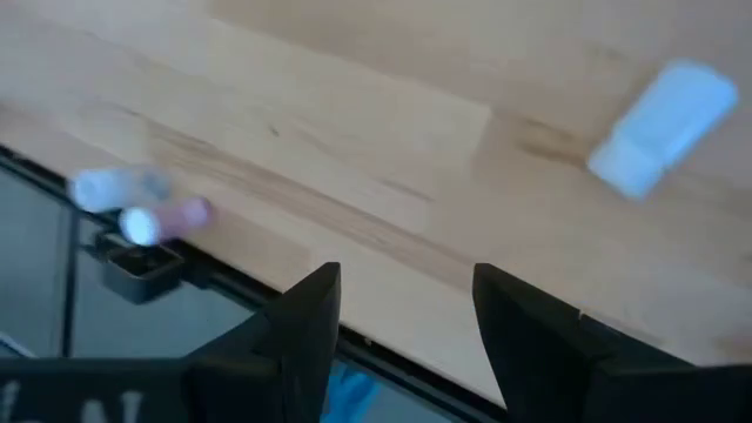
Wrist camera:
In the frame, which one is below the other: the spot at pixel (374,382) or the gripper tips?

The spot at pixel (374,382)

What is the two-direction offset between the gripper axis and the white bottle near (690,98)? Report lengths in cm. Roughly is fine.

Right by 14 centimetres / up by 4 centimetres

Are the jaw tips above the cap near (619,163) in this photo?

No

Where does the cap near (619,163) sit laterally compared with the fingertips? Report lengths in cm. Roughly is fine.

Right by 11 centimetres

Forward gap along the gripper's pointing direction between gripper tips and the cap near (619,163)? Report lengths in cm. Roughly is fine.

9 centimetres

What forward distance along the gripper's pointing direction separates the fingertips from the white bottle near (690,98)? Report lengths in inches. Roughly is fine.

3 inches

